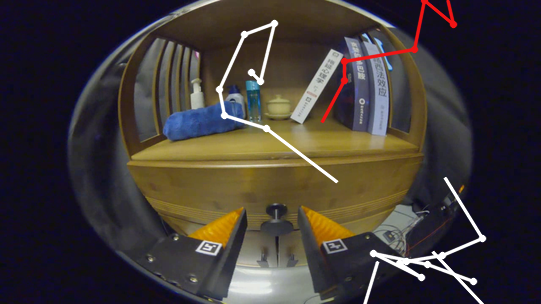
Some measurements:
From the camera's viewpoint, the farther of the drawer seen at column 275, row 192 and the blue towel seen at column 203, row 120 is the blue towel.
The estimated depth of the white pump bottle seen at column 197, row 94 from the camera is 13.4 inches.
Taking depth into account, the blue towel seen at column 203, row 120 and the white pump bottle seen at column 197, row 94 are 8.2 inches apart.
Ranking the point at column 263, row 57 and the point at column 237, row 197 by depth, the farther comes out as the point at column 263, row 57.
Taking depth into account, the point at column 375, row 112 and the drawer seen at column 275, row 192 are 9.7 inches apart.
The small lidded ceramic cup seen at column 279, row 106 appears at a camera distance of 14.3 inches.
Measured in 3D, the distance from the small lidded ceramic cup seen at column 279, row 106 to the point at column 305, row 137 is 8.1 inches.
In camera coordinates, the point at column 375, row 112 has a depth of 7.9 inches.
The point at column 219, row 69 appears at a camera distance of 14.8 inches.
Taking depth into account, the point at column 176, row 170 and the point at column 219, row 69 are 17.9 inches apart.
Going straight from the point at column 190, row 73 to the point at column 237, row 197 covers 19.4 inches.
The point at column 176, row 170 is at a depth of 5.8 inches.
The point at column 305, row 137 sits 8.1 inches from the camera.
